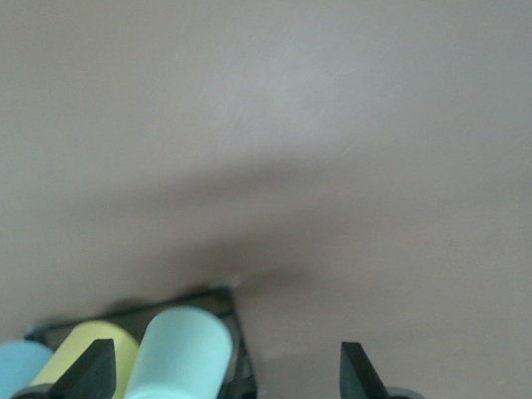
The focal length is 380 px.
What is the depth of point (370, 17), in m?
0.35
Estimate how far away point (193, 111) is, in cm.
36.9
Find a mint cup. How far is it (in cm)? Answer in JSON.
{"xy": [180, 375], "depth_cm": 26.7}
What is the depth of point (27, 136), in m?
0.38
